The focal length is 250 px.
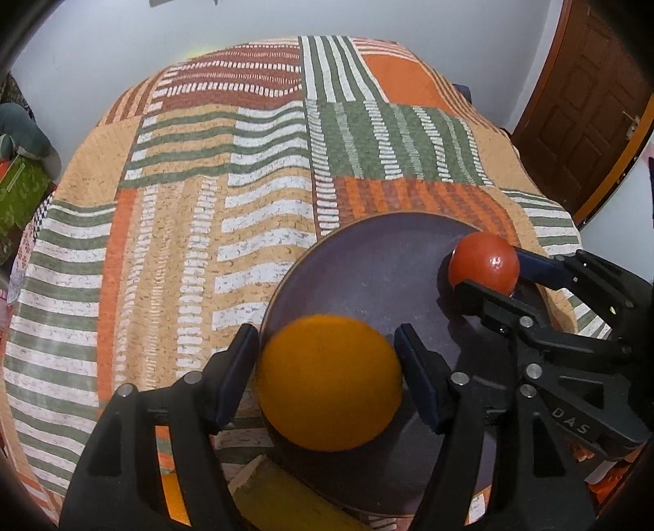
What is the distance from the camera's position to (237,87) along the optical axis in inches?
9.09

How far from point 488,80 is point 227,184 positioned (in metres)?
1.793

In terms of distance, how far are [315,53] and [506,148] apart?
335mm

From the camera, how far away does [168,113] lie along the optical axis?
198 millimetres

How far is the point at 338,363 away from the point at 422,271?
94 millimetres

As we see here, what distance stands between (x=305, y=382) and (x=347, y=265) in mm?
82

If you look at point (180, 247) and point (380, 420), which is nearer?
point (380, 420)

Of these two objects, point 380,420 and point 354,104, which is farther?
point 354,104

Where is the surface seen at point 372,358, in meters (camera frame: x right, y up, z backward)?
(0.017, -0.036, -0.091)

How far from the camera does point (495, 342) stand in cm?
13.4

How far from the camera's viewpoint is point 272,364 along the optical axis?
0.309 feet

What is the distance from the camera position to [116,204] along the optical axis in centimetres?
16.7

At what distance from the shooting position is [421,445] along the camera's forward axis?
0.108 m

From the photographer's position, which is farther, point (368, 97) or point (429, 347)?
point (368, 97)

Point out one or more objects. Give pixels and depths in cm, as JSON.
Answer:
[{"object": "tomato", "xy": [483, 266], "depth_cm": 11.9}, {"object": "dark purple plate", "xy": [368, 262], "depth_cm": 15.3}, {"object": "striped patchwork bedspread", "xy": [204, 196], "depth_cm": 18.2}]

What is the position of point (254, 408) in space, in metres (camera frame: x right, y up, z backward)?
(-0.039, -0.077, -0.114)

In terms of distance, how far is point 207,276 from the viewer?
0.503 feet

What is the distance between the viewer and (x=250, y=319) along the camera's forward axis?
0.138 m
